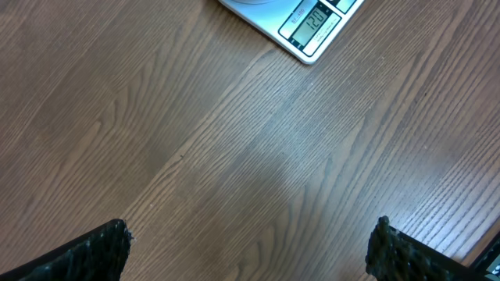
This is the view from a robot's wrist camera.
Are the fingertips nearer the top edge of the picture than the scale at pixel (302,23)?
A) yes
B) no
B)

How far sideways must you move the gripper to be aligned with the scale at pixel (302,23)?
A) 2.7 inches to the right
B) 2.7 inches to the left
A)

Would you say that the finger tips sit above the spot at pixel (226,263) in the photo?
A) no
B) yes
B)

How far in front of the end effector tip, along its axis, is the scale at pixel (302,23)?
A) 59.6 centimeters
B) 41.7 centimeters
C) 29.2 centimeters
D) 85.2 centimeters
C)

